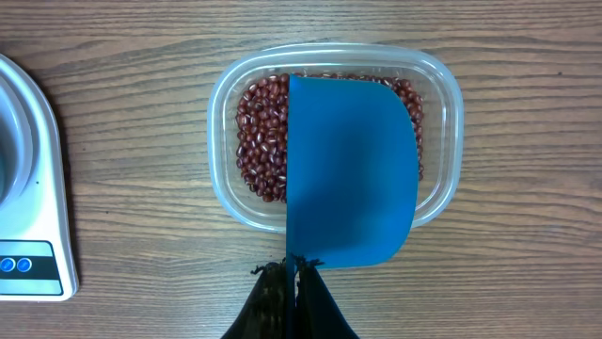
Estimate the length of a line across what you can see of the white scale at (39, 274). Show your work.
True span ≈ 18.7 cm
Edge pixels: (39, 88), (39, 300)
Span in pixels = 300 − 88 = 212 px
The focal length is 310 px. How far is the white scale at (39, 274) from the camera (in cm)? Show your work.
Distance = focal length × true span / span in pixels = 310 × 18.7 / 212 = 27.3 cm
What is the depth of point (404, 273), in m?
0.282
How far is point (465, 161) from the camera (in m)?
0.266
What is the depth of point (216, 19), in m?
0.249
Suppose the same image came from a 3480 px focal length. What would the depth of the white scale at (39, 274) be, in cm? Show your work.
Distance = focal length × true span / span in pixels = 3480 × 18.7 / 212 = 307.0 cm
